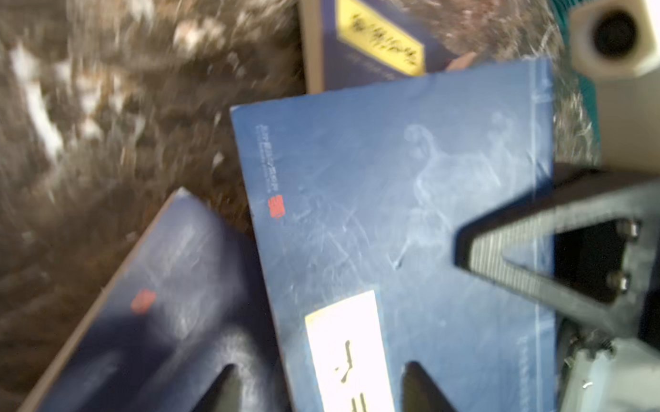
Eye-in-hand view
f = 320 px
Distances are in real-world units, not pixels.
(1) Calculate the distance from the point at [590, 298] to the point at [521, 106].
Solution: Around 0.080 meters
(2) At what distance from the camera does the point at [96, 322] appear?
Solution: Around 0.096 meters
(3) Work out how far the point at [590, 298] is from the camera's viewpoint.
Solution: Around 0.139 meters
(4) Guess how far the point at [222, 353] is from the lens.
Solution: Around 0.121 meters
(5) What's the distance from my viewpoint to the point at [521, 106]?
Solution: Around 0.131 meters
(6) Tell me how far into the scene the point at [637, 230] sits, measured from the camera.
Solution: Around 0.132 meters
